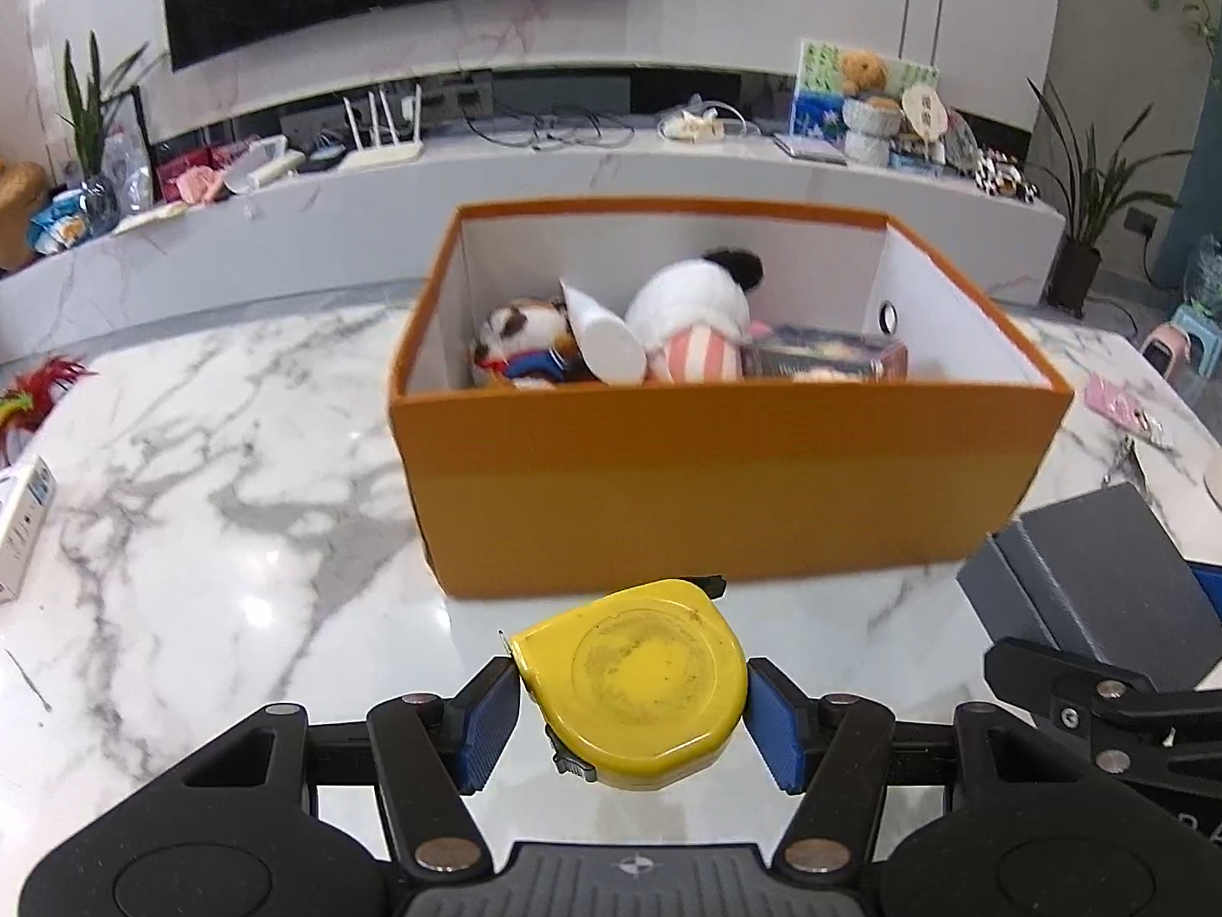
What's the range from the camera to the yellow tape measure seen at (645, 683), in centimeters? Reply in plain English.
The yellow tape measure seen at (645, 683) lies at roughly 13.7 centimeters from the camera.
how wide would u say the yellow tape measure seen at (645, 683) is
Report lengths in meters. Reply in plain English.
To grasp the yellow tape measure seen at (645, 683), the gripper must open about 0.047 meters.
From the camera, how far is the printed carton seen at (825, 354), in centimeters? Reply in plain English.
The depth of the printed carton seen at (825, 354) is 32.7 centimeters.
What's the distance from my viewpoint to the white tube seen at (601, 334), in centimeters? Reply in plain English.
The white tube seen at (601, 334) has a depth from the camera of 30.7 centimeters.
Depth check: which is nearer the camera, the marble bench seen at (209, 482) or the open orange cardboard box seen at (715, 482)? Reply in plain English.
Out of the marble bench seen at (209, 482) and the open orange cardboard box seen at (715, 482), closest to the camera is the open orange cardboard box.
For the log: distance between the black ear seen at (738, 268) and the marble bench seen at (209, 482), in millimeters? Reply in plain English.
The vector from the black ear seen at (738, 268) to the marble bench seen at (209, 482) has a length of 361 millimeters.
